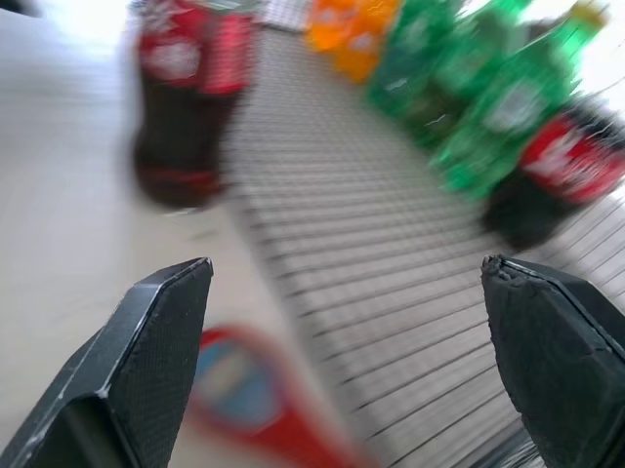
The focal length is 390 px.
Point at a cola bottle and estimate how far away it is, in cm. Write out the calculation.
Location: (571, 165)
Edge pixels: (523, 151), (589, 204)
Size in pixels = √((589 − 523)² + (204 − 151)²) = 85 px
True size ≈ 6.0 cm
Distance = focal length × true size / size in pixels = 390 × 6.0 / 85 = 27.5 cm
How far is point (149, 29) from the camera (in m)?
0.156
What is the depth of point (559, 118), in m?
0.278
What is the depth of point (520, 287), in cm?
8.3
